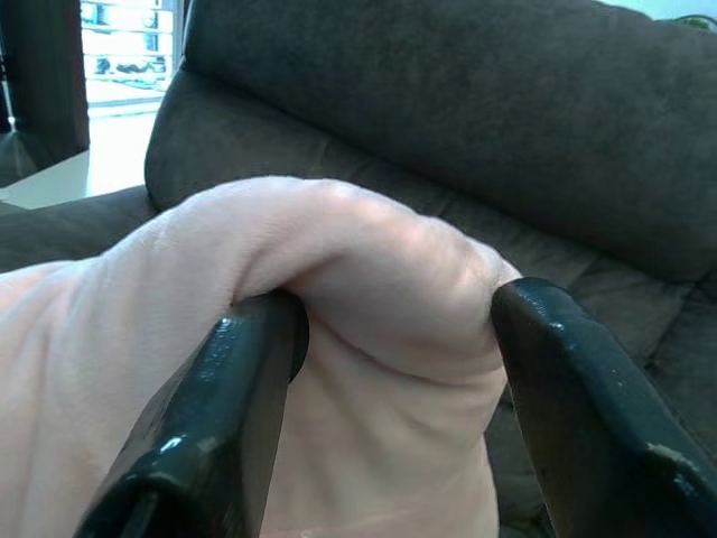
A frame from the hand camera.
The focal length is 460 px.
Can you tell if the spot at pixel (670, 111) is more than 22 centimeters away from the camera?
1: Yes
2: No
1
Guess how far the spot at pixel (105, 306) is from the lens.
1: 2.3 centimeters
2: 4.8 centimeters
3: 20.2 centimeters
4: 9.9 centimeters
4
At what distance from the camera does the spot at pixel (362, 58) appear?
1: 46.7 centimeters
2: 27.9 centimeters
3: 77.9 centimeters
1
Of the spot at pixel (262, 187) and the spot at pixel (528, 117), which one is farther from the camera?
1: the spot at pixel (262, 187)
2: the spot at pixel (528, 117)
2
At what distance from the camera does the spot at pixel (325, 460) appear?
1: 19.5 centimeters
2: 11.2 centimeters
2
